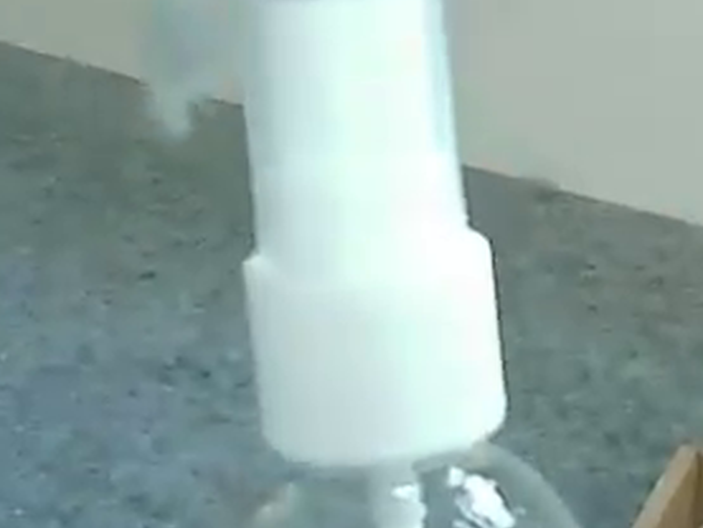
Where along the depth axis is the spot at pixel (303, 349), counting from the camera?
A. 4 cm
B. 3 cm
C. 10 cm
D. 6 cm
Answer: C
Guess how far the spot at pixel (592, 229) is from the lens.
A. 71 cm
B. 49 cm
Answer: B
Which one is more distant from the lens: the spot at pixel (628, 171) or the spot at pixel (293, 16)?
A. the spot at pixel (628, 171)
B. the spot at pixel (293, 16)
Answer: A
The spot at pixel (612, 255) is how far from the camera?
A. 47 cm
B. 222 cm
C. 103 cm
Answer: A
From the camera, how far is the spot at pixel (183, 333)?
A. 43 cm
B. 26 cm
Answer: A
Distance of the spot at pixel (222, 128) from the lens?
A. 26 cm
B. 39 cm
C. 60 cm
Answer: C
